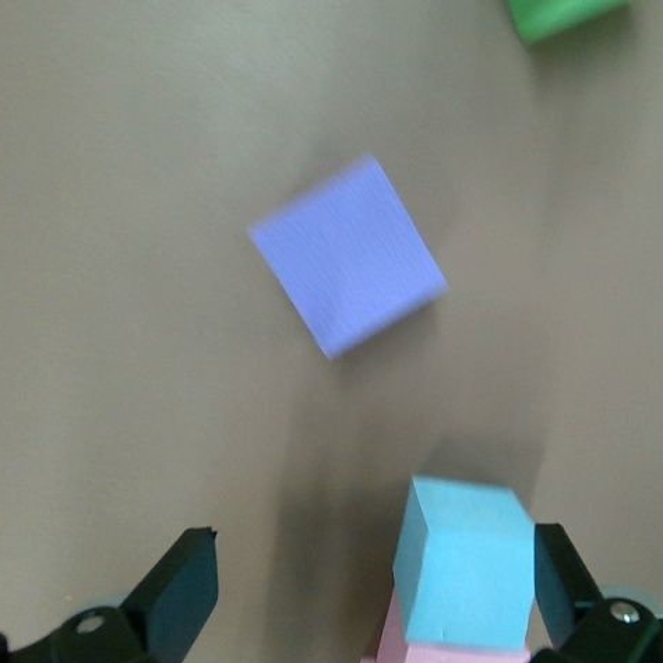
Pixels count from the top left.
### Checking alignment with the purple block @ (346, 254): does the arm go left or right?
Left.

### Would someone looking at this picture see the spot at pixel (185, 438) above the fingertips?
Yes.

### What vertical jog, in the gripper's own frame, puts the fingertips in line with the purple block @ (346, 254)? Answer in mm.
Up: 87 mm.

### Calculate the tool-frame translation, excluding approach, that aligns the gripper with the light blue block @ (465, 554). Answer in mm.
Right: 38 mm; down: 55 mm.

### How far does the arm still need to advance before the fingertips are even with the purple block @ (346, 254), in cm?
About 7.7 cm.

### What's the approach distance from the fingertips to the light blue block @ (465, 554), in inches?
About 3.5 in.

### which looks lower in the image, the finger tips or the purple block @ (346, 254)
The finger tips.

